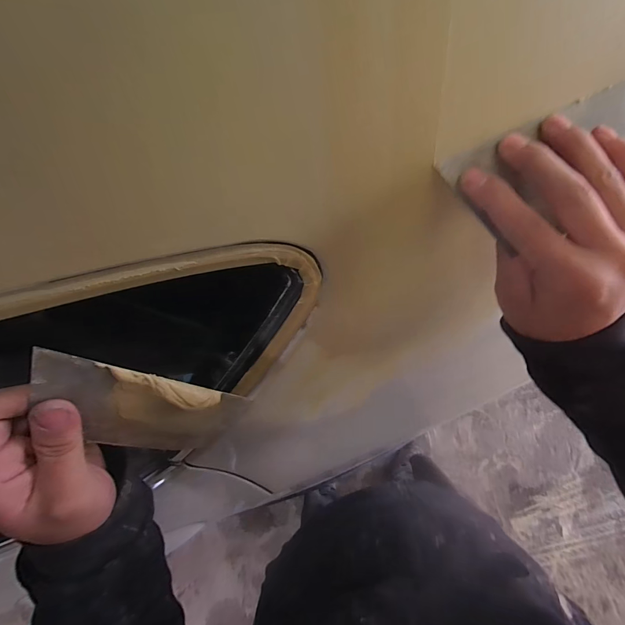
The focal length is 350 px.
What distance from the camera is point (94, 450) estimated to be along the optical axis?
0.270m

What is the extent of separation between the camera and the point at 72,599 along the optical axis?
23.4cm

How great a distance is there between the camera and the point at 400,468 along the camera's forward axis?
1349 millimetres

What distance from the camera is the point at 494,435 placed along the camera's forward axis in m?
1.496

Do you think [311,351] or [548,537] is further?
[548,537]

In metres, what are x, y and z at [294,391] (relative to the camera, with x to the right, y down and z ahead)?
(-0.018, 0.077, 0.341)

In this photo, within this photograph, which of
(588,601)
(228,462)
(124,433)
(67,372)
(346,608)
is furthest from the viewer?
(588,601)

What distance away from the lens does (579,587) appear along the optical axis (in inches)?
53.59

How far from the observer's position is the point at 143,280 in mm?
202

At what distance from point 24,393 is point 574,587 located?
1957 mm

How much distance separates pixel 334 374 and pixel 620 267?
0.746ft

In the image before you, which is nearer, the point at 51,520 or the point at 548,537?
the point at 51,520

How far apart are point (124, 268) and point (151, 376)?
2.73 inches

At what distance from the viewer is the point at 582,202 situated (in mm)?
198

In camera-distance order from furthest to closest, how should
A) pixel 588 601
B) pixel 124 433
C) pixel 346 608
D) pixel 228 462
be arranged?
pixel 588 601, pixel 228 462, pixel 346 608, pixel 124 433

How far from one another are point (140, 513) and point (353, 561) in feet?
0.683

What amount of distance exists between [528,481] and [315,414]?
1511 millimetres

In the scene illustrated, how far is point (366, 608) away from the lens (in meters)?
0.284

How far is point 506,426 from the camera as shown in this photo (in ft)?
4.912

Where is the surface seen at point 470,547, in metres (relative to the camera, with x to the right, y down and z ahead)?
(0.155, 0.232, 0.344)

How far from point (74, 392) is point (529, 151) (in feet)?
1.001

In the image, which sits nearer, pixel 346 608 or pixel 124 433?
pixel 124 433

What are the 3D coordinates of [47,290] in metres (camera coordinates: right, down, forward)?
(-0.141, -0.012, 0.186)
